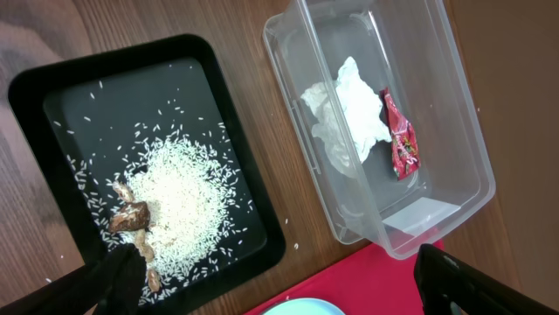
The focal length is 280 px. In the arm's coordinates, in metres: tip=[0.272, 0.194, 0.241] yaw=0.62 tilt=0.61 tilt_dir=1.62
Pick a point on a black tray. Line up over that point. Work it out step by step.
Black tray: at (155, 73)
Where the gripper would land: (203, 195)
Error right in the picture ≈ -0.056 m
Error up in the picture ≈ 0.138 m
Picture right, in the arm's axes = (cos(yaw), sin(yaw)) = (cos(0.62), sin(0.62)) = (0.814, 0.581)
Picture up, in the arm's axes = (-sin(yaw), cos(yaw)) = (-0.581, 0.814)
Move = error right × picture right + error up × picture up = -0.056 × (0.814, 0.581) + 0.138 × (-0.581, 0.814) = (-0.126, 0.080) m
Target = tip + move = (0.272, 0.194) + (-0.126, 0.080) = (0.146, 0.274) m
Distance to move = √((-0.126)² + 0.080²) = 0.149 m
Lined up already (within 0.02 m)? 0.149 ≥ 0.02, so no
